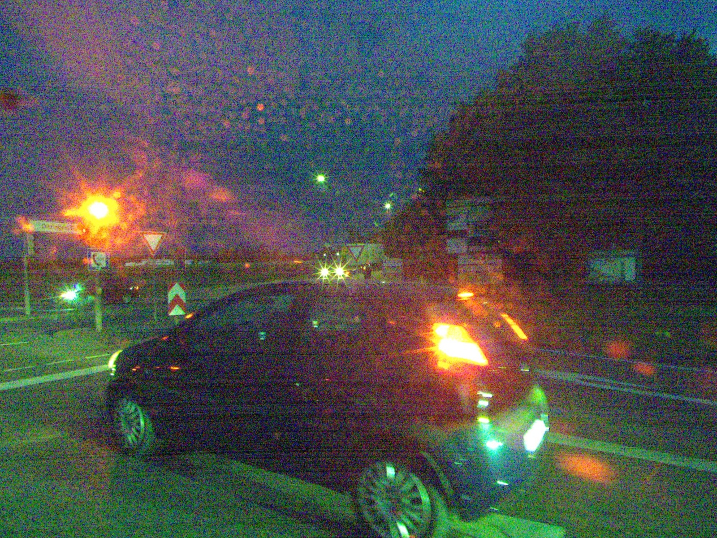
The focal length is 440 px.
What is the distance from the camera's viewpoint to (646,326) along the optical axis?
40.3 ft

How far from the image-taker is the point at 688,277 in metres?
33.2

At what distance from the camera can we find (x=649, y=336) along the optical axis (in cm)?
1049

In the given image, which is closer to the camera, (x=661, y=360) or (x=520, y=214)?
(x=661, y=360)

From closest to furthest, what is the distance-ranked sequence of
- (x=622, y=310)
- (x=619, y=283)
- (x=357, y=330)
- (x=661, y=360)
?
1. (x=357, y=330)
2. (x=661, y=360)
3. (x=622, y=310)
4. (x=619, y=283)

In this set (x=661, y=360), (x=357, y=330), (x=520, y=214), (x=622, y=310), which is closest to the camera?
(x=357, y=330)

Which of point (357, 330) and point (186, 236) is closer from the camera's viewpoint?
point (357, 330)

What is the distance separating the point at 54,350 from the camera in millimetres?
9122

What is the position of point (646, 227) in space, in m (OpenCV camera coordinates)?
(11.33, -1.55, 17.81)

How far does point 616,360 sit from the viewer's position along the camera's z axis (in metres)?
8.27

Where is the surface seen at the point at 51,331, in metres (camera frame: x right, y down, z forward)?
(-9.05, 1.77, 12.60)

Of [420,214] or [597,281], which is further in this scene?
[420,214]

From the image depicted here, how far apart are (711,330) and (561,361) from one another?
5.82 meters

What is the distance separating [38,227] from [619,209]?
942 inches

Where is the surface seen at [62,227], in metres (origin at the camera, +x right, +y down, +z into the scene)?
(-12.66, -1.72, 18.38)

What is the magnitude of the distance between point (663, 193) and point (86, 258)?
2331 cm

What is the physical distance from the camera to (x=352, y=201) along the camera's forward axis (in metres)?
30.2

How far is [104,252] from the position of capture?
12412mm

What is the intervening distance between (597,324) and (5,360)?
1447 cm

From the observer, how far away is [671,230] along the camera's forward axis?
17.2 meters

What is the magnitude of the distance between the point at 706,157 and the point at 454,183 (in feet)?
40.6

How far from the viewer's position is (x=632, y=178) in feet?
74.0

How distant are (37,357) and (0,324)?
8.87 meters
